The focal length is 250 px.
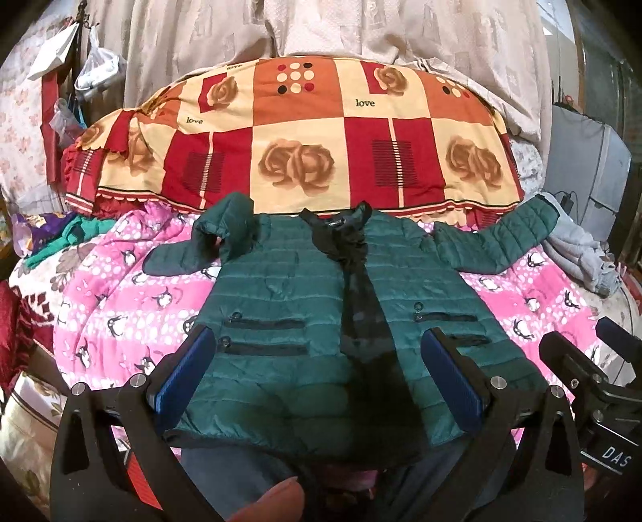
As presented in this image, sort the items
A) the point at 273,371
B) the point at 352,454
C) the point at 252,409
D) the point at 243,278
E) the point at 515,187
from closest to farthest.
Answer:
1. the point at 352,454
2. the point at 252,409
3. the point at 273,371
4. the point at 243,278
5. the point at 515,187

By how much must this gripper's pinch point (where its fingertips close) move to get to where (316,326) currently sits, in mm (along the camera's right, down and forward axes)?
(-2, 47, 182)

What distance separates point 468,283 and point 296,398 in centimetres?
40.3

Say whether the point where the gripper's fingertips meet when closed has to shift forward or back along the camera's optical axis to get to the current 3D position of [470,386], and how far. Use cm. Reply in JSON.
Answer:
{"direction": "back", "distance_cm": 6.6}

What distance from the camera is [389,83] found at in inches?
23.04

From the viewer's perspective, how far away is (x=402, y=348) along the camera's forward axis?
0.282m

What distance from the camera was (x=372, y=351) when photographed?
284 millimetres

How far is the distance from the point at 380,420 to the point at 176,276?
1.448 ft

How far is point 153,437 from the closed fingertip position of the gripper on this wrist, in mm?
99

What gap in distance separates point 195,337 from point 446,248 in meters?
0.511

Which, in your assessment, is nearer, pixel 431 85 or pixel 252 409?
pixel 252 409

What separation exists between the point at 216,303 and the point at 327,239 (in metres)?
0.276

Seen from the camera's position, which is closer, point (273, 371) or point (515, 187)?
point (273, 371)

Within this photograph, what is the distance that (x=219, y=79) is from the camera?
1.961 feet

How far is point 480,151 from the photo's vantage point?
580 millimetres

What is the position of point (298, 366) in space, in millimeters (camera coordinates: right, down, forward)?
(-22, 118, 262)

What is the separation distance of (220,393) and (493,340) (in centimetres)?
36.9

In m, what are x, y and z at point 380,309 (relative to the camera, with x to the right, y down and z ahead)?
(0.088, 0.066, 0.339)

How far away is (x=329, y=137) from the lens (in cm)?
62.1

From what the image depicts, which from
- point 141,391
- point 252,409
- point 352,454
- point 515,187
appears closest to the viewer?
point 141,391

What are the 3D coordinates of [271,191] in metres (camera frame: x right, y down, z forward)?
(-0.126, -0.193, 0.641)

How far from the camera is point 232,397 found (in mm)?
217

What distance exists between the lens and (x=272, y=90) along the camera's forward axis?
1.974 feet

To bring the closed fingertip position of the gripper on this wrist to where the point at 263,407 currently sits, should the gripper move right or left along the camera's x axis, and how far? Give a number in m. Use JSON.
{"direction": "left", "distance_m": 0.053}

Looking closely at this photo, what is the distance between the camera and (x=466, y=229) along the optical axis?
616mm

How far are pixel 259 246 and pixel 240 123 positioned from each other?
0.417m

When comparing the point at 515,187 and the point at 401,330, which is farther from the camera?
the point at 515,187
